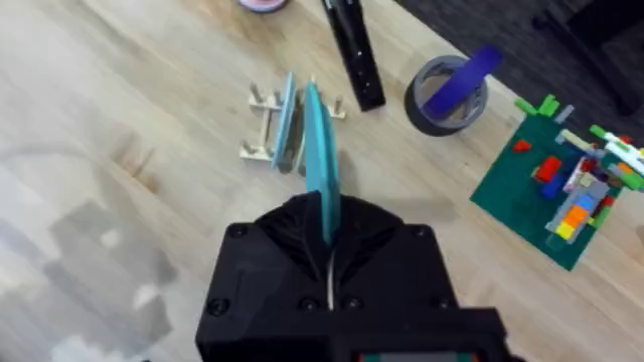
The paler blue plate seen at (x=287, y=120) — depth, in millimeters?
~378 mm.

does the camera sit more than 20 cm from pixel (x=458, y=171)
Yes.

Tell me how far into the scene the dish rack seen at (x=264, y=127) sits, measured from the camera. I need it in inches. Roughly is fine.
~19 in.

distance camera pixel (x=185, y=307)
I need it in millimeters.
~458 mm.

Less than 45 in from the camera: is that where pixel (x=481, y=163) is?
Yes.

